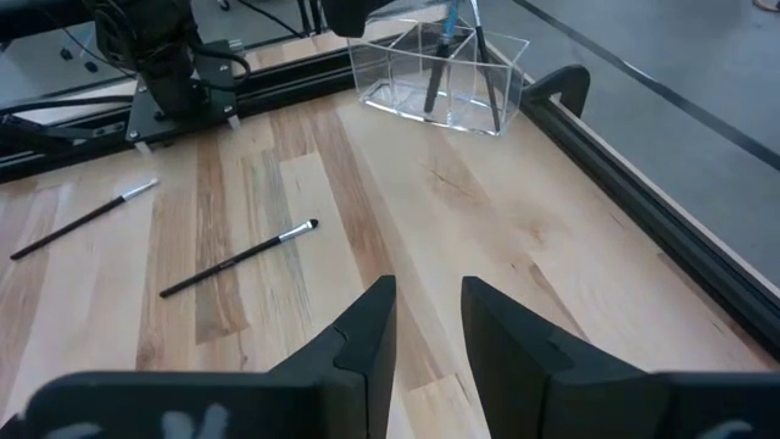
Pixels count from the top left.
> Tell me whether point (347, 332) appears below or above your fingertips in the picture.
Below
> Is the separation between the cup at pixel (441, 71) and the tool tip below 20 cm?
No
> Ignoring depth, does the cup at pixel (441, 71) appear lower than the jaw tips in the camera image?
No
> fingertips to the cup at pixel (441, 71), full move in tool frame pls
Right: 3.9 cm, up: 5.7 cm and forward: 32.3 cm
